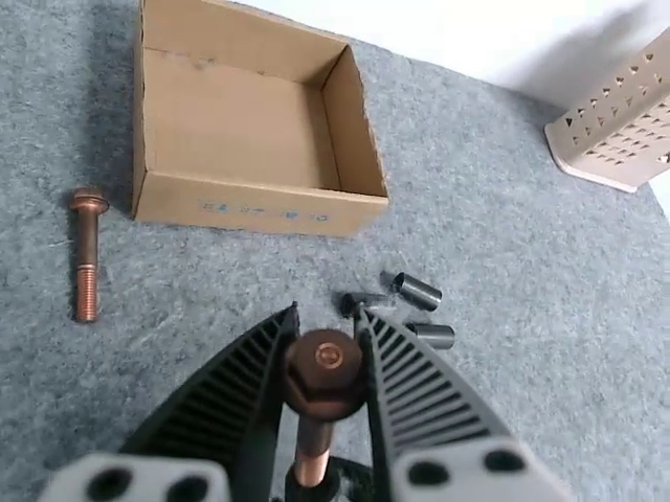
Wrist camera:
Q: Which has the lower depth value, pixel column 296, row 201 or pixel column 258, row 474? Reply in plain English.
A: Pixel column 258, row 474 is closest.
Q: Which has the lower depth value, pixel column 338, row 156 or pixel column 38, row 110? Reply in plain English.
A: Pixel column 38, row 110 is closest.
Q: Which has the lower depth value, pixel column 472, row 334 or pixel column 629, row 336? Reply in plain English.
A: Pixel column 472, row 334 is closest.
